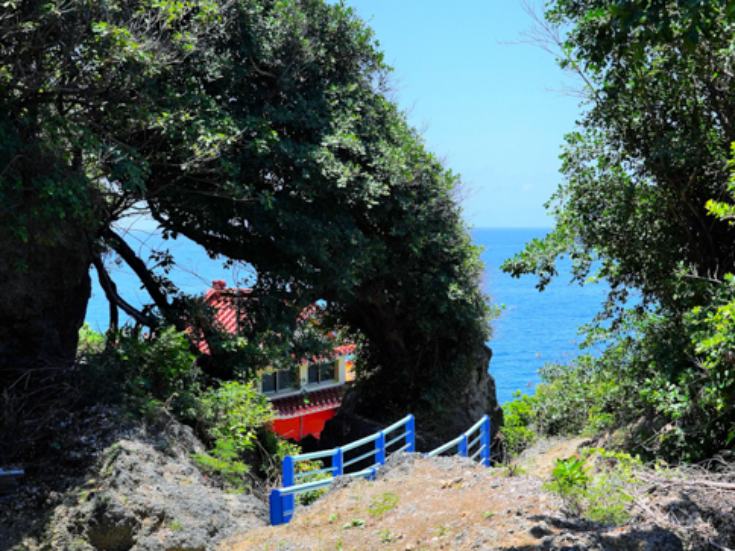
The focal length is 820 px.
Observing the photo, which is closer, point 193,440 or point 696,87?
point 696,87

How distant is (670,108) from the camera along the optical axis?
10.2m

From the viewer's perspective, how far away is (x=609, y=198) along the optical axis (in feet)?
35.5

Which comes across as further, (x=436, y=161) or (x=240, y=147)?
(x=436, y=161)

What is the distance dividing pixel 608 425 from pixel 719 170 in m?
3.91

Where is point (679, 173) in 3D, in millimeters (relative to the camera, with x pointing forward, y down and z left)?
(10175, -1320, -4029)

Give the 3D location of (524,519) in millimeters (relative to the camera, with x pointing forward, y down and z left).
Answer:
(4926, 1516, -975)

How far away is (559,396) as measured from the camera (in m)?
14.0

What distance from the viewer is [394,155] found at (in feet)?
50.3

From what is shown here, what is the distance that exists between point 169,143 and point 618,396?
7.62 m

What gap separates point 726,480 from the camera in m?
5.82

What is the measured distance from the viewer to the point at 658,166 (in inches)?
398

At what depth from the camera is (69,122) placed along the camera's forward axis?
1129 centimetres

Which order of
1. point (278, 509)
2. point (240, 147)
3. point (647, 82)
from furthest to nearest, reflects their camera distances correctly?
point (240, 147)
point (647, 82)
point (278, 509)

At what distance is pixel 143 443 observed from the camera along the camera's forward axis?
10834 mm

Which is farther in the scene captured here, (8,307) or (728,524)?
(8,307)

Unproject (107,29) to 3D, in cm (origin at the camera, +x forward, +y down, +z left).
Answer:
(1024, -288, 301)

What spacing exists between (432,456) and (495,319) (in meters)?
11.9

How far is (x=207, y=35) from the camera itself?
1347cm

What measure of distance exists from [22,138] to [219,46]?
4384mm

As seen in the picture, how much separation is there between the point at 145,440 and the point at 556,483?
22.8 feet

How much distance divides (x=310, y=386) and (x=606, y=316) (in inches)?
652

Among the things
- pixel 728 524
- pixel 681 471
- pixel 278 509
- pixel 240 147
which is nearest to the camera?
pixel 728 524
